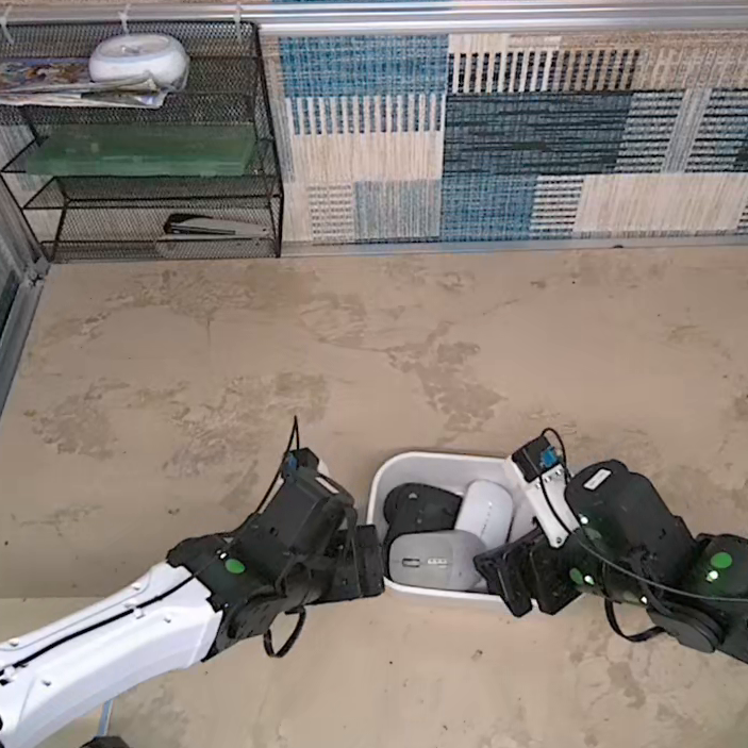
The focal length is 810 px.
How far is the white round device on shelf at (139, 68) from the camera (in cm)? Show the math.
Edges: (90, 68), (188, 68)
Physical span ≈ 10.7 cm
Span in the image = 188 - 90 = 98 px
Depth = focal length × physical span / span in the image = 810 × 10.7 / 98 = 88.4 cm
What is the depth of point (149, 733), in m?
0.810
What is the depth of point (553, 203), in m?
1.220
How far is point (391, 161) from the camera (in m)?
1.153
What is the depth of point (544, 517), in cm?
72.7
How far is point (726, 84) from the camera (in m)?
1.066
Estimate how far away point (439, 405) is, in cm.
104.7
